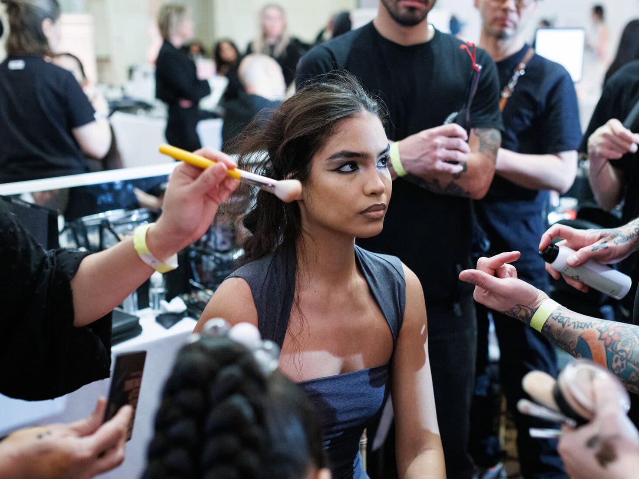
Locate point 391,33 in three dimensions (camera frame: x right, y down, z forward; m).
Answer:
(0.21, -0.61, 2.05)

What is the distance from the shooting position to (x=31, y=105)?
3261 mm

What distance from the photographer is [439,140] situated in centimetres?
188

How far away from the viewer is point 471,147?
2.08 m

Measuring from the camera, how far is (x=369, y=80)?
2.01 meters

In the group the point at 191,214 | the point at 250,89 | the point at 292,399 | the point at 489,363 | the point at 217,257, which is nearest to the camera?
the point at 292,399

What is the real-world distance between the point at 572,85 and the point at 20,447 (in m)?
2.27

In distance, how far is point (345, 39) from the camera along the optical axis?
209 cm

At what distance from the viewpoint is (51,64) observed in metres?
3.28

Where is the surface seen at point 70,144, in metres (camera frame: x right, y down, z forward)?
(-1.19, -0.45, 3.38)

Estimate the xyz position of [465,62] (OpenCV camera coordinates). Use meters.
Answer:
(0.44, -0.53, 2.08)

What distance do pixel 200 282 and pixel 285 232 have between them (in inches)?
35.7

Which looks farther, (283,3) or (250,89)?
(283,3)

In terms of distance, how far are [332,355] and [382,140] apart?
18.9 inches

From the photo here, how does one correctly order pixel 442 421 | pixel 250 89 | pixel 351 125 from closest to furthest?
pixel 351 125, pixel 442 421, pixel 250 89

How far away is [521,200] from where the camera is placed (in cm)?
248

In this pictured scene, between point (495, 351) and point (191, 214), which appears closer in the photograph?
point (191, 214)

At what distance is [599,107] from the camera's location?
7.96 feet

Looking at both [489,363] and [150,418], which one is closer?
[150,418]

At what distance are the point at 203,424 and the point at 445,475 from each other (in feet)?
2.91

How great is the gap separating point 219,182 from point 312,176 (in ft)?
1.27

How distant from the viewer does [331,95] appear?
154cm

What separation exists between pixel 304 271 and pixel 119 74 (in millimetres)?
12285
